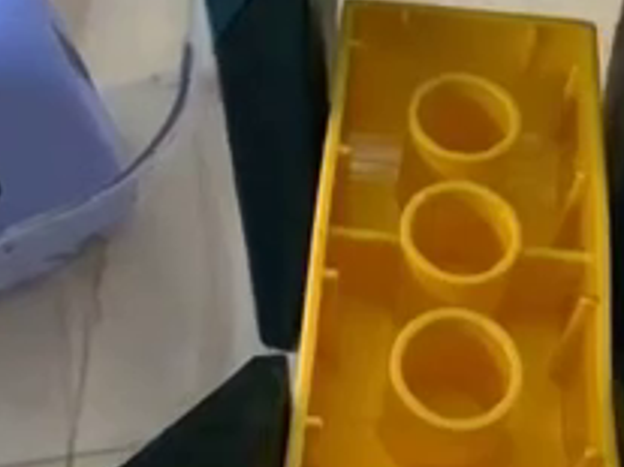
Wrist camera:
* **the yellow block near column 456, row 272 depth from viewpoint (centimetres):** 11.1
* **nearer item, the point at column 224, row 248 vs the point at column 363, row 7:** point at column 363, row 7
* **distance from camera to the point at column 417, row 441 (centimetres):** 9.3
* **distance from the yellow block near column 456, row 272 to the point at column 598, row 281 (centimetres):** 1.7
* **estimated depth of the point at column 598, row 281 (centimetres):** 10.0
* **the point at column 622, row 103 distance from viewpoint (centimetres):** 11.2
